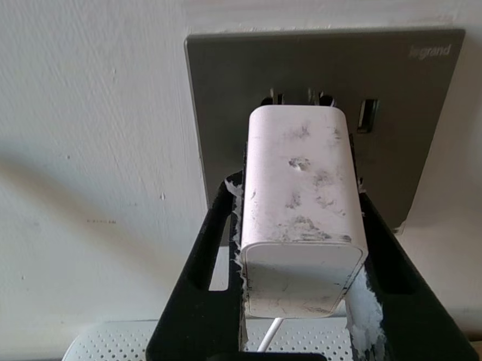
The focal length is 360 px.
<question>To grasp the small white cube-shaped adapter, what opening width is needed? Tell me briefly.</question>
<answer>Best guess: 2.9 centimetres.</answer>
<question>Who is nearer to the camera, the small white cube-shaped adapter or the dark-grey square wall socket plate? Tell me briefly.</question>
<answer>I'd say the small white cube-shaped adapter.</answer>
<question>Before I go further, how long is the small white cube-shaped adapter? Tell me briefly.</question>
<answer>6.3 centimetres or so.</answer>
